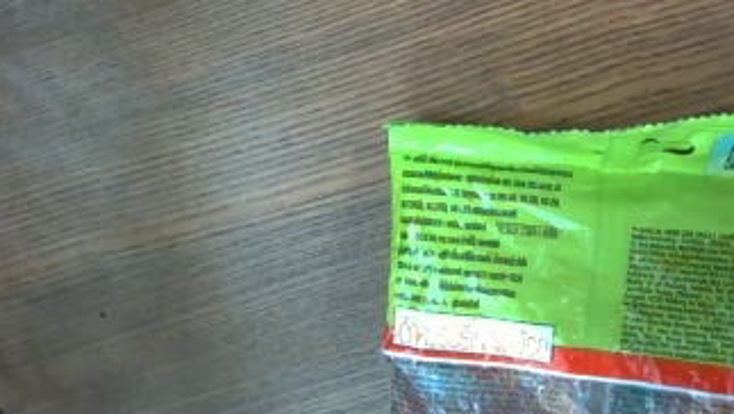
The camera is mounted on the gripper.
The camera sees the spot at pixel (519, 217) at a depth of 22.3 cm.
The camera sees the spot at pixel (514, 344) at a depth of 22.7 cm.
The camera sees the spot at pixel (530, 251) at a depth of 22.3 cm.
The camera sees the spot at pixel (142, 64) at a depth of 26.5 cm.
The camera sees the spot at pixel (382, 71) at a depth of 25.1 cm.
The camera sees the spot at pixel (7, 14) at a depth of 27.2 cm.
